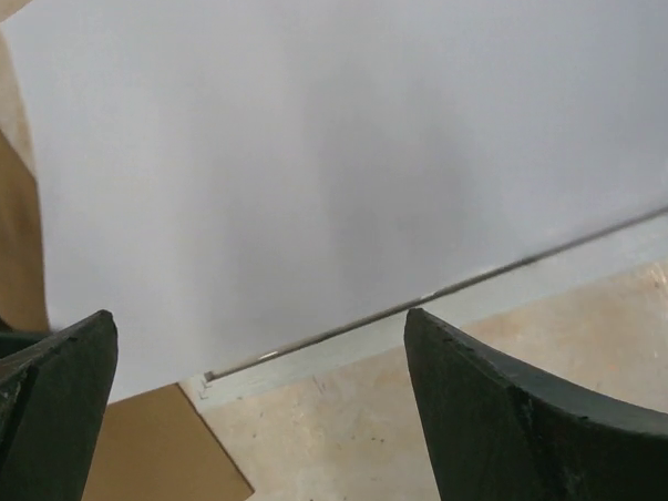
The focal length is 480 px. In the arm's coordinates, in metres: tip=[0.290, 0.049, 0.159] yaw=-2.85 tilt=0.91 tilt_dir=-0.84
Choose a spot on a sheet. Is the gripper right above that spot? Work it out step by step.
Sheet: pixel (320, 144)
Going straight down, the gripper lands at: (388, 270)
Gap right in the image ≈ -0.042 m
Gap up in the image ≈ 0.075 m
Image right, in the arm's axes = (cos(yaw), sin(yaw)) = (cos(-2.85), sin(-2.85)) = (-0.958, -0.287)
Image up, in the arm's axes = (-sin(yaw), cos(yaw)) = (0.287, -0.958)
Move = gap right × image right + gap up × image up = -0.042 × (-0.958, -0.287) + 0.075 × (0.287, -0.958) = (0.062, -0.060) m
Goal = tip + move = (0.290, 0.049) + (0.062, -0.060) = (0.352, -0.011) m
Distance to move = √(0.062² + (-0.060)²) = 0.086 m
Lined up (within 0.02 m)? 0.086 ≥ 0.02, so no
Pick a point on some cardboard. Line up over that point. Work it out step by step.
Cardboard: pixel (164, 469)
Going straight down, the gripper lands at: (388, 270)
Gap right in the image ≈ -0.173 m
Gap up in the image ≈ -0.166 m
Image right, in the arm's axes = (cos(yaw), sin(yaw)) = (cos(-2.85), sin(-2.85)) = (-0.958, -0.287)
Image up, in the arm's axes = (-sin(yaw), cos(yaw)) = (0.287, -0.958)
Move = gap right × image right + gap up × image up = -0.173 × (-0.958, -0.287) + (-0.166) × (0.287, -0.958) = (0.118, 0.209) m
Goal = tip + move = (0.290, 0.049) + (0.118, 0.209) = (0.408, 0.258) m
Distance to move = √(0.118² + 0.209²) = 0.240 m
Lined up already (within 0.02 m)? 0.240 ≥ 0.02, so no
